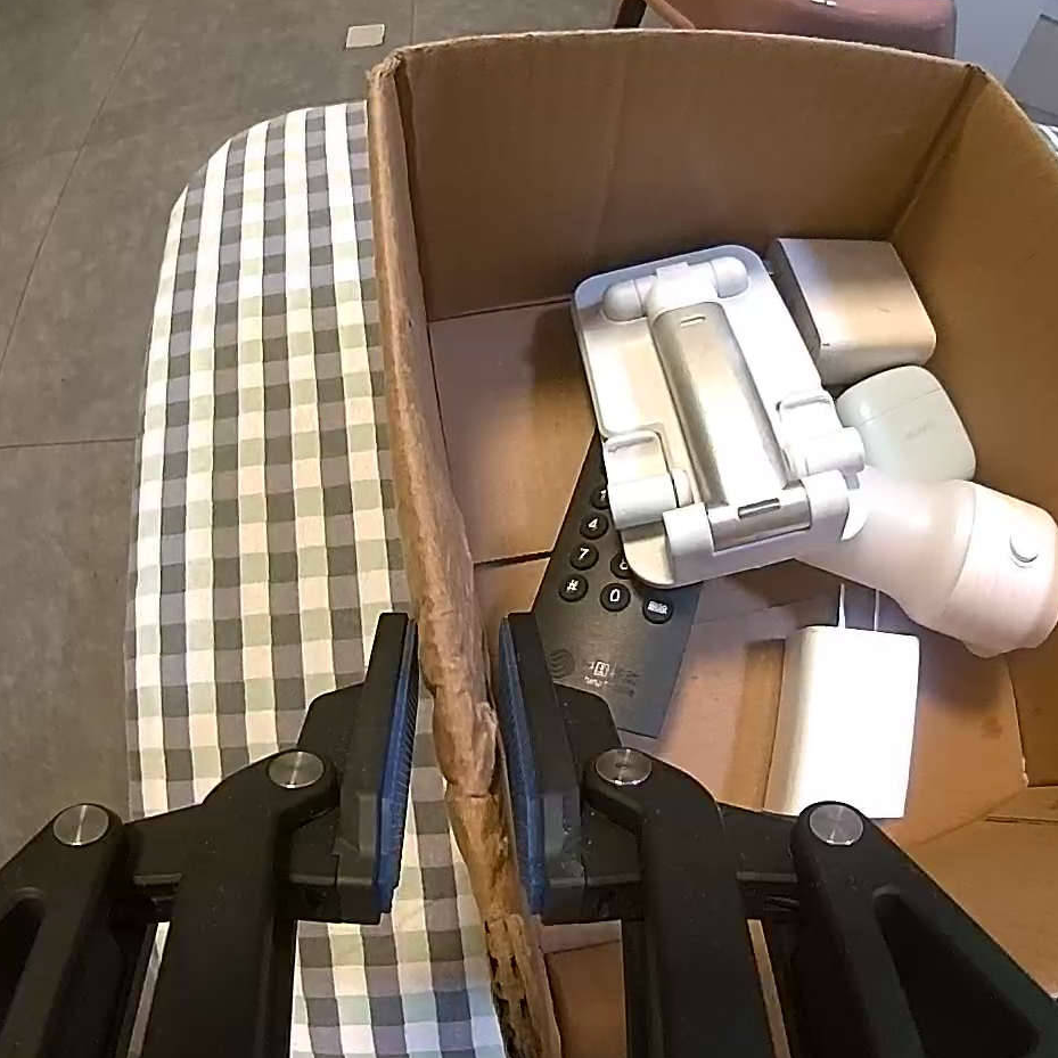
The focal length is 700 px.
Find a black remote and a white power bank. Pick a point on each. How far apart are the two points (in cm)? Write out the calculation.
Black remote: pixel (609, 631), depth: about 16.5 cm
White power bank: pixel (851, 682), depth: about 15.6 cm
Offset in the image plane: about 6.8 cm
Depth offset = 16.5 - 15.6 = 0.9 cm
Straight-line distance = sqrt(offset in the image plane^2 + depth offset^2) = sqrt(6.8^2 + 0.9^2) = 6.9 cm
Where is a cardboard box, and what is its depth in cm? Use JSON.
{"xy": [522, 173], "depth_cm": 17.9}
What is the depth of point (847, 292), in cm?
19.9
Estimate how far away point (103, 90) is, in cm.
114.4
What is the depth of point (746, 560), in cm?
15.9
